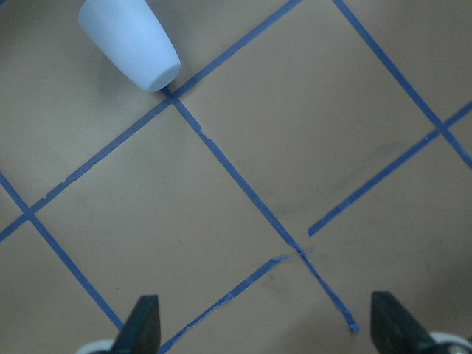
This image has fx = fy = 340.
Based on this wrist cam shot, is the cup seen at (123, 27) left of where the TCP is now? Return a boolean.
True
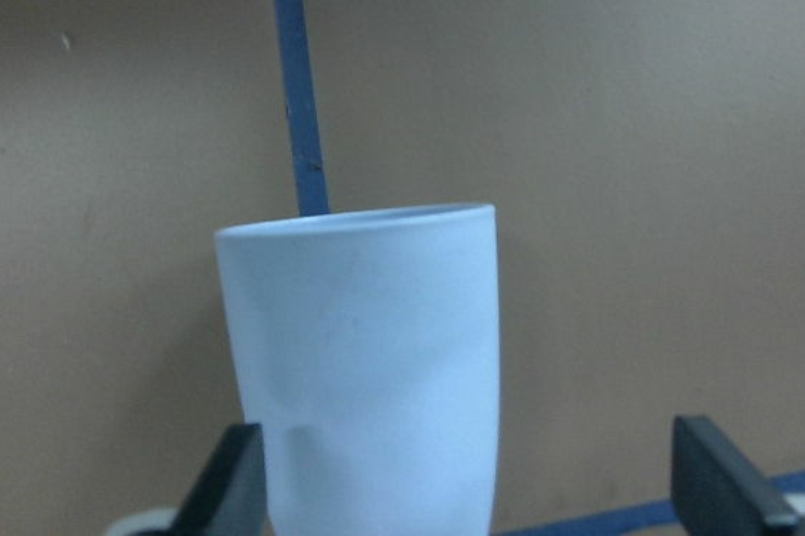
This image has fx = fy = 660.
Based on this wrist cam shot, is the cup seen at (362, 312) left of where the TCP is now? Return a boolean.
True
